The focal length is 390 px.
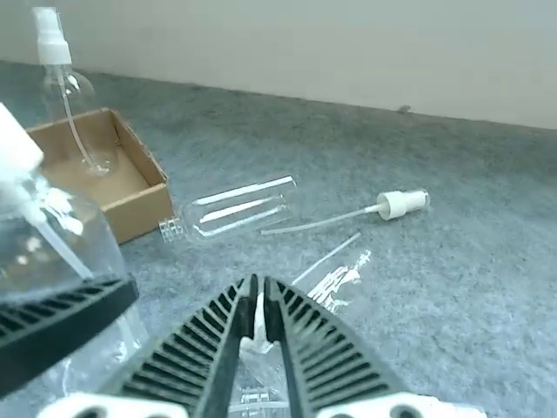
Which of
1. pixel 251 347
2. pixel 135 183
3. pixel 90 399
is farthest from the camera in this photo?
pixel 135 183

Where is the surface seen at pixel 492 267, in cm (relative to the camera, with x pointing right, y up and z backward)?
(15.6, -4.5, -30.1)

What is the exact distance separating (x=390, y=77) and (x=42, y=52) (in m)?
0.342

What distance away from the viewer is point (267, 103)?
0.484 metres

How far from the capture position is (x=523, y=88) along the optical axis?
41.9cm

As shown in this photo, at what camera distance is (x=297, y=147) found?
41.6cm

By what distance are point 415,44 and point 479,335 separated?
0.997 feet

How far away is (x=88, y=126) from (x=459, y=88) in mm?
382

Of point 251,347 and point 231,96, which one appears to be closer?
point 251,347

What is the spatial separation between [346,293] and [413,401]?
0.690ft

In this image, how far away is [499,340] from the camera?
0.258 m

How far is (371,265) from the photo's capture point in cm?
30.2

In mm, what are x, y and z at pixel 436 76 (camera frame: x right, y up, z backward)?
(164, 147, -435)

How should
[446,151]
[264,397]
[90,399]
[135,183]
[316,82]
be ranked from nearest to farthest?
[90,399]
[264,397]
[135,183]
[446,151]
[316,82]

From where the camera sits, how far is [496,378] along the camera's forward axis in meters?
0.239

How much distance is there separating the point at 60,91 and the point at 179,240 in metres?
0.157

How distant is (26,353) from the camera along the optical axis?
9.7 cm

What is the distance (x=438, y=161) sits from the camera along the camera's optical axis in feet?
1.300

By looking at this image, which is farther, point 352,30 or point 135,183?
point 352,30

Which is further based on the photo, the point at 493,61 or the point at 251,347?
the point at 493,61

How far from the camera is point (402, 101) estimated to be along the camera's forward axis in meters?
0.464

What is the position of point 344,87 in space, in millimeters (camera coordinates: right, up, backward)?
(67, 147, -472)
